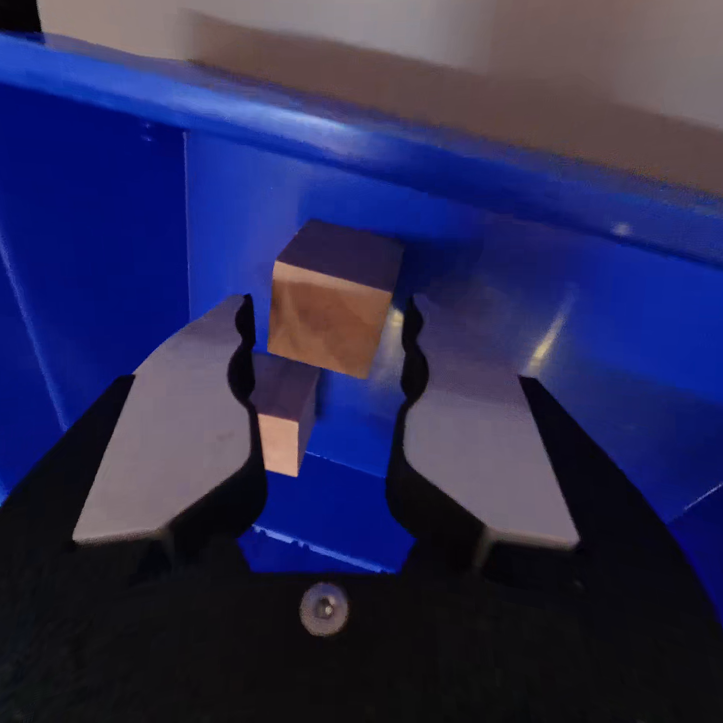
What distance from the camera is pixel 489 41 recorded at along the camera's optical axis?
0.114 metres

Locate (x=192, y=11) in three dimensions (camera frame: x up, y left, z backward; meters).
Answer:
(0.112, 0.055, -0.116)

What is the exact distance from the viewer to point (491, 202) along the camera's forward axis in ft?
0.151

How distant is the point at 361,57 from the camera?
11.9 centimetres

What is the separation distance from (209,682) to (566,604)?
0.045 meters

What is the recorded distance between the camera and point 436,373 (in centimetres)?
9.4

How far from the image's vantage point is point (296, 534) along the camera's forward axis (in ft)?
0.700

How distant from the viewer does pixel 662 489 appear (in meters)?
0.215

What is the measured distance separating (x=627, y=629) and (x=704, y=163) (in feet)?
0.446

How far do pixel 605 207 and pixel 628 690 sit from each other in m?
0.051

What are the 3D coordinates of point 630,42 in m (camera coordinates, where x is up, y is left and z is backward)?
(0.087, -0.072, -0.111)

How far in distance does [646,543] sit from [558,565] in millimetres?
15

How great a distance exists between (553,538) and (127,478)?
68mm

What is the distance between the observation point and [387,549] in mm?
220

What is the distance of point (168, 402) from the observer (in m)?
0.081

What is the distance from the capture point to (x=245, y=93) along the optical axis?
42 millimetres

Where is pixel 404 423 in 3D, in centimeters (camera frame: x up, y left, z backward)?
(-1.2, -0.8, -8.1)
